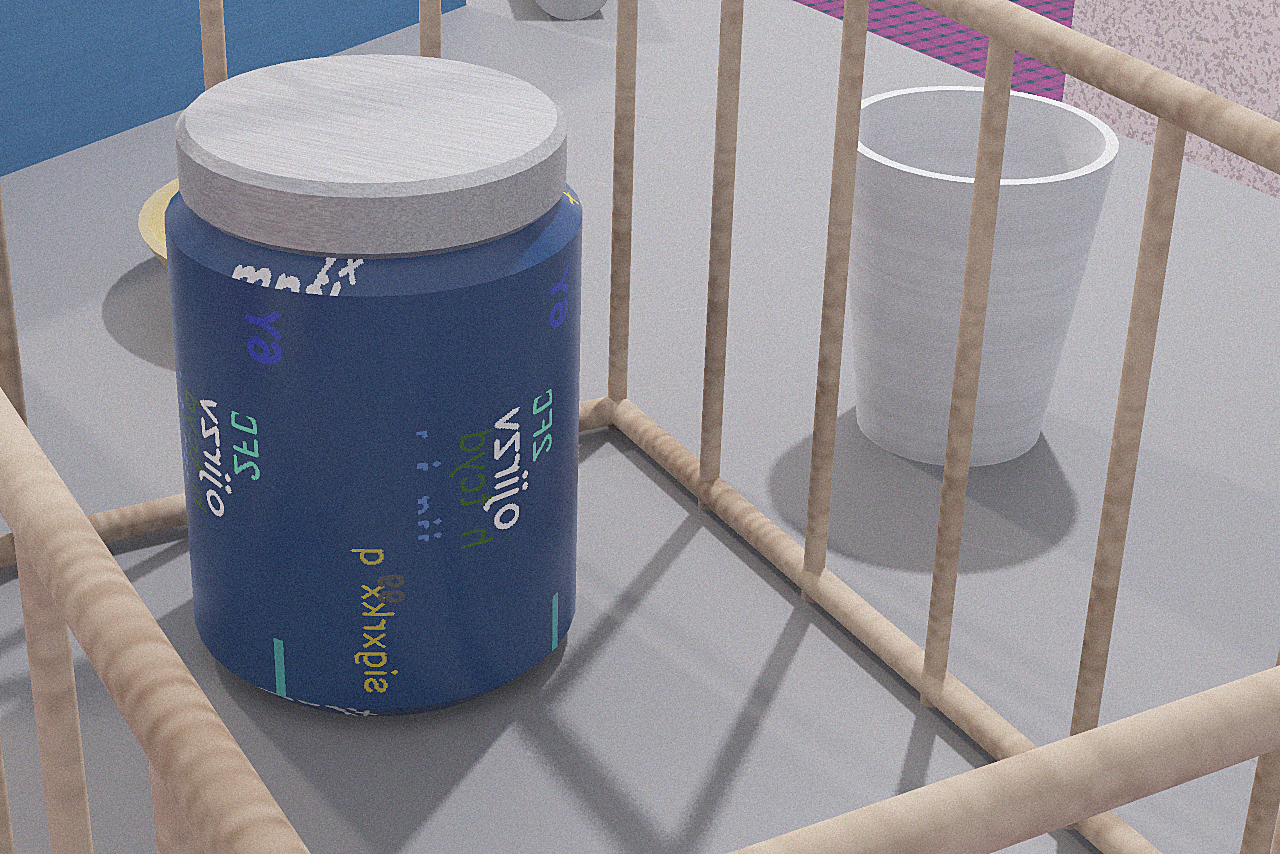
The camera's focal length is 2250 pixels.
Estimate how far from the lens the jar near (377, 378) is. Roughly 41.7 cm.
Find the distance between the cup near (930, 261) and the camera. Roughly 53.0 cm.
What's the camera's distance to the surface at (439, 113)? Roughly 43.7 cm.
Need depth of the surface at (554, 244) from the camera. Roughly 43.0 cm.
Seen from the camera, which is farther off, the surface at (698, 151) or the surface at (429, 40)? The surface at (698, 151).
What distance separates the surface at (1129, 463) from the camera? Roughly 39.6 cm.
